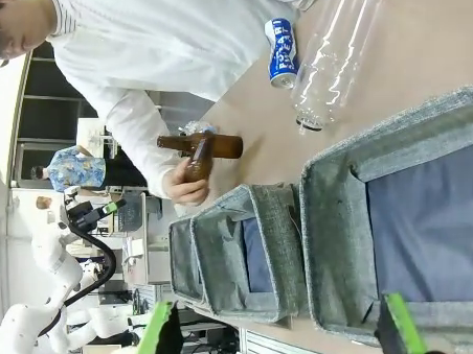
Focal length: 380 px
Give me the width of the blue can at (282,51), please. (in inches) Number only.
2
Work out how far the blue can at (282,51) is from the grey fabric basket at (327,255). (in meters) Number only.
0.37
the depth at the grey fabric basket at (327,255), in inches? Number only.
19
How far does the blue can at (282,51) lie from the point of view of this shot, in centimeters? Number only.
64
